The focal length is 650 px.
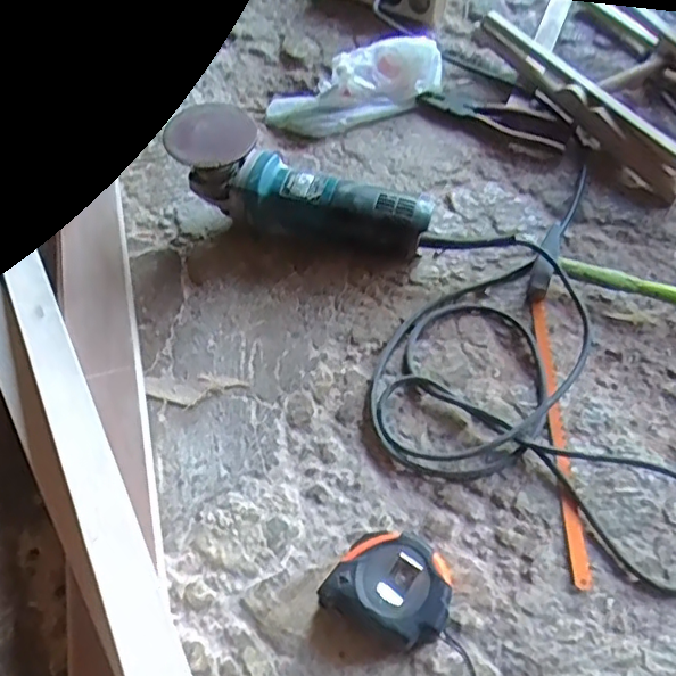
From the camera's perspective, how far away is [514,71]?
82.9cm

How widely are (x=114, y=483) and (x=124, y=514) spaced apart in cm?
3.1

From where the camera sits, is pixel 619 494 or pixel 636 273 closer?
pixel 619 494

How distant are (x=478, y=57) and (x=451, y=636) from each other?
28.62 inches

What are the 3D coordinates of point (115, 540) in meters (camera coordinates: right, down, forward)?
(-0.157, 0.142, 0.458)

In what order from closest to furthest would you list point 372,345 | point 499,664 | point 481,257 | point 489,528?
point 499,664 < point 489,528 < point 372,345 < point 481,257

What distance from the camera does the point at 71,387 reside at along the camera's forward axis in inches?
21.78

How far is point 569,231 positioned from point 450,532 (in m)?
0.37

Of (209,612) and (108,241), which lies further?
(108,241)

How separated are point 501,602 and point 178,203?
0.52 metres

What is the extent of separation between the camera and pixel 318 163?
2.525 feet

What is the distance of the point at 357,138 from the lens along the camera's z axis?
79.0cm

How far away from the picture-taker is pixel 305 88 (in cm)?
88.3

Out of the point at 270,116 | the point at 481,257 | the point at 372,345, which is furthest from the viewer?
the point at 270,116

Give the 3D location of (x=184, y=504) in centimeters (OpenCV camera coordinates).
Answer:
(-12.6, 13.7, 53.7)

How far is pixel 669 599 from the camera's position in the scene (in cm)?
48.0

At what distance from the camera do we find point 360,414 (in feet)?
1.91

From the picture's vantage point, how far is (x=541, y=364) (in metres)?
0.60

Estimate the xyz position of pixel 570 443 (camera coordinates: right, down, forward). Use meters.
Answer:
(0.199, 0.090, 0.557)

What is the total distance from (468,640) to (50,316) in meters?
0.46

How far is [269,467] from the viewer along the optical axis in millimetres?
560

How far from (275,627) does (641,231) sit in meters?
0.54

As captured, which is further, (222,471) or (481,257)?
(481,257)
